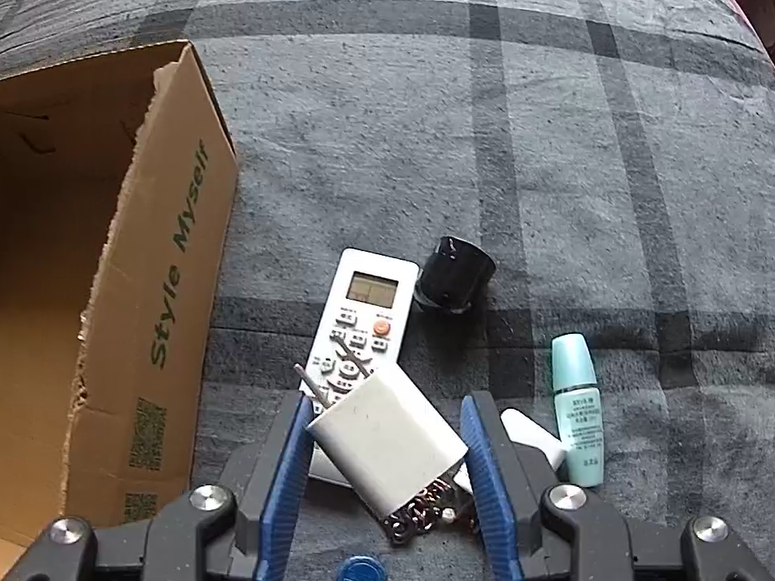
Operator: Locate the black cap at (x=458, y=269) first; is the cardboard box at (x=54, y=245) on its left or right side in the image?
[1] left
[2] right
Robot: 1
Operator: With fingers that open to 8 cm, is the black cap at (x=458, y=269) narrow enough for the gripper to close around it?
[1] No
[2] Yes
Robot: 2
